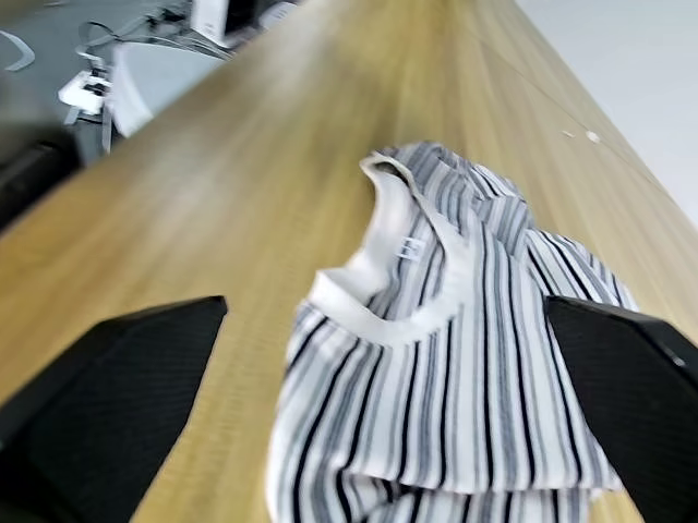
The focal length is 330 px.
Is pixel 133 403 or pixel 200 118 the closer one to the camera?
pixel 133 403

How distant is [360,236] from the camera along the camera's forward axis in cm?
23.7

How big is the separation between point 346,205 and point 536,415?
0.625 ft

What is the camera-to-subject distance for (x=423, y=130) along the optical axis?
37.9 cm

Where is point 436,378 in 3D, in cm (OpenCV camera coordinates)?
(4.7, 5.8, 19.6)

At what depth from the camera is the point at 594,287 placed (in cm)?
33.3

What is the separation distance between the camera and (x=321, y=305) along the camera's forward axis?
190 mm

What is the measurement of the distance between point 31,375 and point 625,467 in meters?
0.184

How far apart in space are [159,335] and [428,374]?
0.520 feet

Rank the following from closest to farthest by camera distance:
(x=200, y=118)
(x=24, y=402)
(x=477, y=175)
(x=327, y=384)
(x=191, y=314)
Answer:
(x=24, y=402) → (x=191, y=314) → (x=327, y=384) → (x=200, y=118) → (x=477, y=175)

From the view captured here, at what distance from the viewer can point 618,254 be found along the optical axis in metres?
0.451

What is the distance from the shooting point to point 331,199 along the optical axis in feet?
0.812

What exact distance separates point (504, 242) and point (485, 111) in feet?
0.981

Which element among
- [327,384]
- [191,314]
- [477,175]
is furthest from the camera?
[477,175]

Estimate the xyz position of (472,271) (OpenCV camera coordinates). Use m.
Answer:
(0.091, -0.007, 0.259)

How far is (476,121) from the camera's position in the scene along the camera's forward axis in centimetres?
46.5

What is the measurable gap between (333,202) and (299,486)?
18.2 centimetres

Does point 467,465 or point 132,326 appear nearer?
point 132,326

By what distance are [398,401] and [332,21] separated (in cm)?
47.8

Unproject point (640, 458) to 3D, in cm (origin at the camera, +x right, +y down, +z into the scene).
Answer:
(5.4, 3.4, 6.2)

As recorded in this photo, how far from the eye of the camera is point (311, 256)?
0.210m

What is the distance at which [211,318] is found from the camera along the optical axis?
8.9 cm
